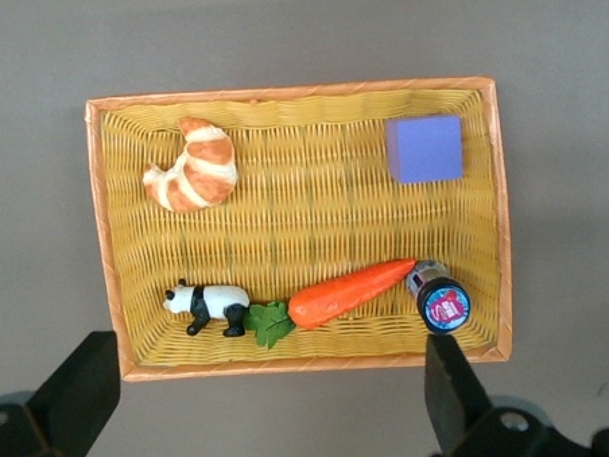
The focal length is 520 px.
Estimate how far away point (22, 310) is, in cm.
58.1
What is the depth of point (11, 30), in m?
0.554
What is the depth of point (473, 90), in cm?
50.6
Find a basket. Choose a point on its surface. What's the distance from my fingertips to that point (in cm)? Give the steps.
Where the fingertips would meet: at (272, 365), depth ≈ 16.4 cm
Basket: at (317, 209), depth ≈ 56.5 cm
Ahead = object depth − fingertip depth = 56.5 − 16.4 = 40.1 cm
Right of the fingertips ≈ 2.4 cm
Down from the fingertips ≈ -1.7 cm
Total distance = √(ahead² + right² + down²) = √(40.1² + 2.4² + (-1.7)²) = 40.2 cm
